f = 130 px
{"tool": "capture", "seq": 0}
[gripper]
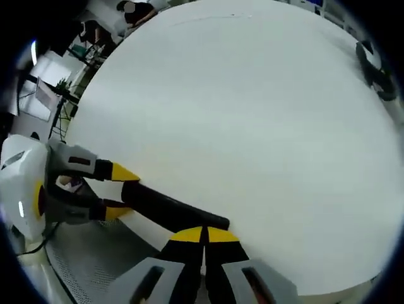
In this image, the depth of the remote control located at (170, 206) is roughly 14 centimetres.
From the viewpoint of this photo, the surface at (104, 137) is 22 centimetres away.
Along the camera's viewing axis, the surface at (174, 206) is 14 centimetres out.
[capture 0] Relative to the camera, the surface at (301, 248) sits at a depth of 10 centimetres.
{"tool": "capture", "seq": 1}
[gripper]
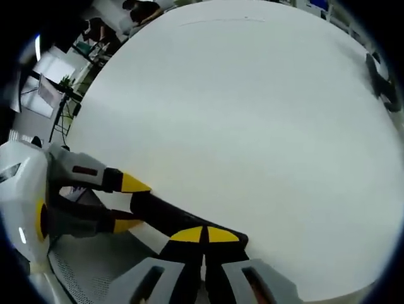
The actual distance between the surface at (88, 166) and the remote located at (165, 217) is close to 10 centimetres.
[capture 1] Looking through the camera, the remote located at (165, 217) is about 14 centimetres away.
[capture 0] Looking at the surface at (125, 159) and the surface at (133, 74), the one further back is the surface at (133, 74).
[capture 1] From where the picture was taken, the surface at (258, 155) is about 13 centimetres away.
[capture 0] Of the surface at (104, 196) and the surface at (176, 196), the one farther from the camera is the surface at (104, 196).
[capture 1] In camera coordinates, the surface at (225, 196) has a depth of 14 centimetres.
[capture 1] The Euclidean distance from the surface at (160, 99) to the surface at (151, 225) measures 19 centimetres.
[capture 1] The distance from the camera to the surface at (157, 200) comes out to 15 centimetres.
